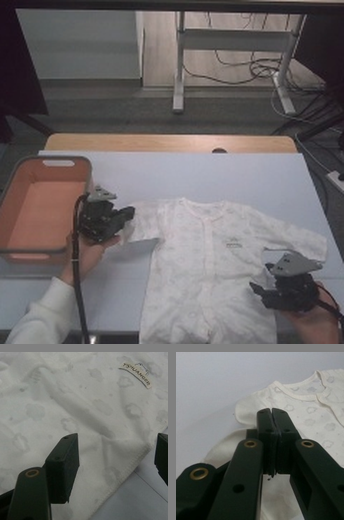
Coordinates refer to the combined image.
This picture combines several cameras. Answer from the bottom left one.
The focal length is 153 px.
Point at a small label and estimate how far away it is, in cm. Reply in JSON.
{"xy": [135, 369], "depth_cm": 16.1}
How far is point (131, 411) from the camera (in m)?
0.137
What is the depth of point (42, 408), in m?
0.133
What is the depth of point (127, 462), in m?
0.115
